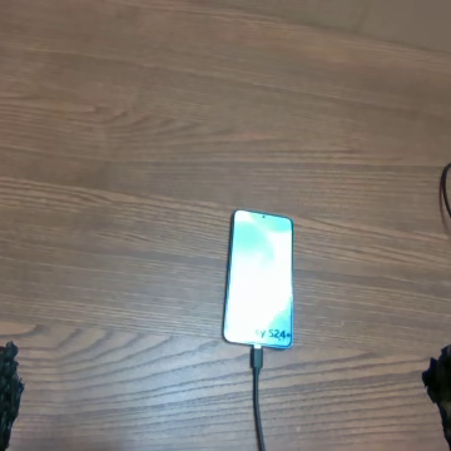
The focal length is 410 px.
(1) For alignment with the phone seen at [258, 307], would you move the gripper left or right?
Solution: Right.
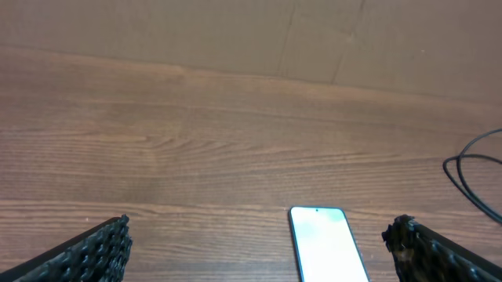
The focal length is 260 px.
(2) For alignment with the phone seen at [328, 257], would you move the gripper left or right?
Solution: Right.
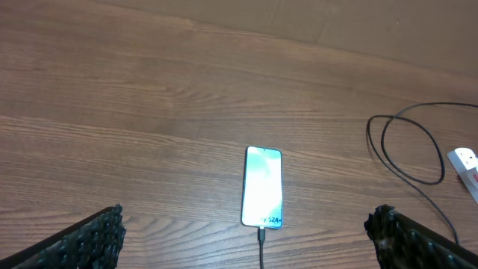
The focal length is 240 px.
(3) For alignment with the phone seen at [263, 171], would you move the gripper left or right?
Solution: Right.
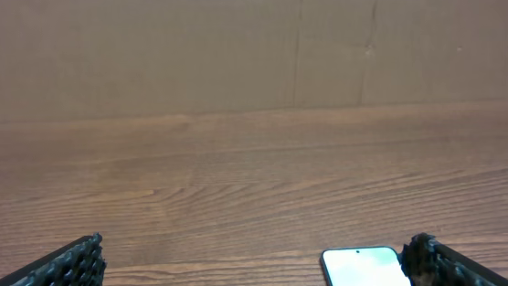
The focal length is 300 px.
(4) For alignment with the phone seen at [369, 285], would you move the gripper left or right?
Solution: Right.
